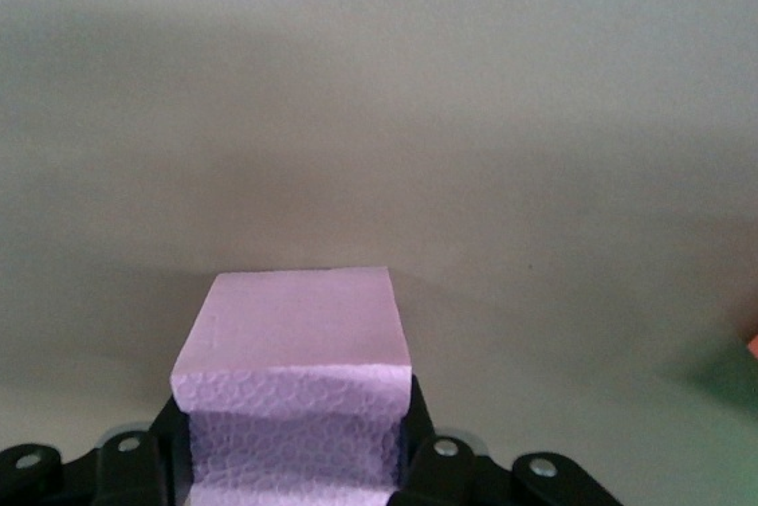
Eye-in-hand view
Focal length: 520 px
<question>How big a vertical shift, in the tool frame, aims the gripper at the pink block at <293, 369> in inches? Format: JSON Count up as positive.</question>
<answer>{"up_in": 1.2}</answer>
